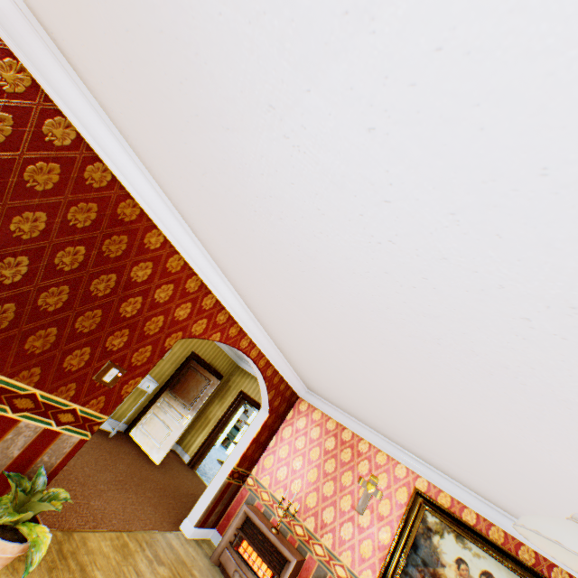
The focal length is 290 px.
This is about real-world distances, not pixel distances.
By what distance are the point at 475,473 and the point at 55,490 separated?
4.62 m

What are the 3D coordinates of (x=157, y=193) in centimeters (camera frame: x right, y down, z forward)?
(-123, -89, 270)

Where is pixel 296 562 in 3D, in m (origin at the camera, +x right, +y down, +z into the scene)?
(0.12, 4.15, 4.39)

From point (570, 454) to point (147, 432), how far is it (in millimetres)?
7859

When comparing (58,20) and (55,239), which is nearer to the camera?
(58,20)

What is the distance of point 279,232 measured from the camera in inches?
79.7

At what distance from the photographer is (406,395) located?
2982 millimetres

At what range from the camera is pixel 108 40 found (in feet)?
5.10

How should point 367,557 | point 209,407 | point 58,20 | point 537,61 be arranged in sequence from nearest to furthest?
point 537,61 → point 58,20 → point 367,557 → point 209,407

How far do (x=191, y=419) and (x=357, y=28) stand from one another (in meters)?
7.87

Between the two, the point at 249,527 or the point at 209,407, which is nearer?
the point at 249,527

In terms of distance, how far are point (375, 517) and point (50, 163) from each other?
20.6 feet

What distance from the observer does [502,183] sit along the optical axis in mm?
951

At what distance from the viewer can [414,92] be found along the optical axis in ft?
2.96

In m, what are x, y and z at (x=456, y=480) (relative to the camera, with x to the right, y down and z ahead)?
(2.64, 3.01, 4.56)

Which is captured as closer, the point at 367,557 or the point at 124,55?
the point at 124,55

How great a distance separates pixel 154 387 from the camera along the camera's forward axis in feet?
22.0

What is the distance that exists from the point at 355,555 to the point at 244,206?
220 inches

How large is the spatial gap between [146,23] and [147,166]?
1.31 metres

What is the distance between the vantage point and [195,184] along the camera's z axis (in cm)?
222

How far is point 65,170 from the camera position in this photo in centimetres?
222

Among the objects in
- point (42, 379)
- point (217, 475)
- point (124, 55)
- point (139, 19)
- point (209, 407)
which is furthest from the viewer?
point (209, 407)

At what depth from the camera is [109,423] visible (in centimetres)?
669
